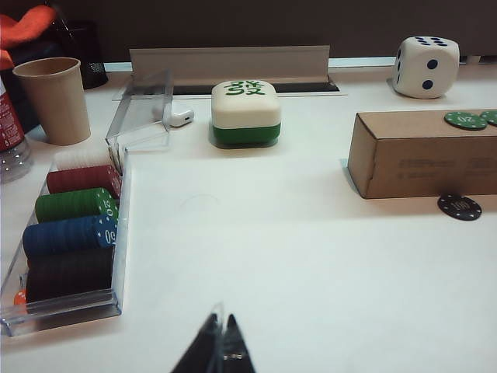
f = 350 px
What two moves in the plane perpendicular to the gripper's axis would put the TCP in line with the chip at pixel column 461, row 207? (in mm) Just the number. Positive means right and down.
206, 104
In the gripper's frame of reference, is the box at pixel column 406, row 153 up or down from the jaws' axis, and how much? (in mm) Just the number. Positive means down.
53
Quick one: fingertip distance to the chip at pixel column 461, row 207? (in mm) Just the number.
324
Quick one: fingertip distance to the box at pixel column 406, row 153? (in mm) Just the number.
288
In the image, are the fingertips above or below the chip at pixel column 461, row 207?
below
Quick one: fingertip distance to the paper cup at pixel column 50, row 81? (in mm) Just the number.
411
